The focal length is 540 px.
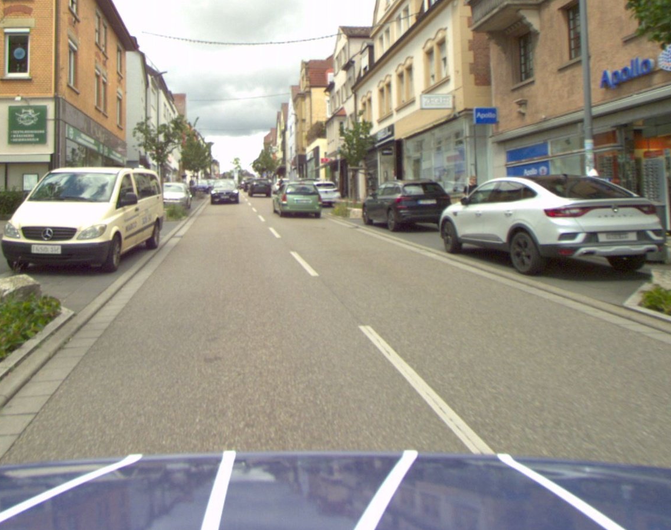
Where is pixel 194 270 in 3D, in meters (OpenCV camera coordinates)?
(-2.70, 0.12, 9.92)

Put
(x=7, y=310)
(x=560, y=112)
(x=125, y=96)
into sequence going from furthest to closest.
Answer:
(x=125, y=96)
(x=560, y=112)
(x=7, y=310)

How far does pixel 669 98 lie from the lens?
12.0 meters

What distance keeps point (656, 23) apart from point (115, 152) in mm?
26562

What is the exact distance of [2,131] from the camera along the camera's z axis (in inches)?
704

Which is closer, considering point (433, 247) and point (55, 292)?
point (55, 292)

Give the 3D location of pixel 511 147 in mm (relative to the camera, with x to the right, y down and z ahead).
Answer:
(5492, -3884, 18428)

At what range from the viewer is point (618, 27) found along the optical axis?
44.1ft

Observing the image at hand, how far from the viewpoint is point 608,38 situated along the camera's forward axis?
1371 cm

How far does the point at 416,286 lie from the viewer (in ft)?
29.6

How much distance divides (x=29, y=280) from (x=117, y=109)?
23.3m

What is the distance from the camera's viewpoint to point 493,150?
72.7 feet

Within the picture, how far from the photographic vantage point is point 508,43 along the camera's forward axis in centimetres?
1794

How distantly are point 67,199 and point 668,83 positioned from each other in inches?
498

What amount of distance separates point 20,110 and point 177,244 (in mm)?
10017

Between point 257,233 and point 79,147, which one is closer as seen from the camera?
point 257,233

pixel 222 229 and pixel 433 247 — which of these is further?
pixel 222 229

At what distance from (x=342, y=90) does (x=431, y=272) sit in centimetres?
3487

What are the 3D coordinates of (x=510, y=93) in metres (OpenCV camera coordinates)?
(5.48, -5.60, 18.19)

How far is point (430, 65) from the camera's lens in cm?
2488

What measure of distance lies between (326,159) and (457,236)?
3685 cm

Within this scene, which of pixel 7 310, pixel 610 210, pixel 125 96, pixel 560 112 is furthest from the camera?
pixel 125 96

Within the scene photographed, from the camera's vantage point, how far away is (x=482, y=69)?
21474mm
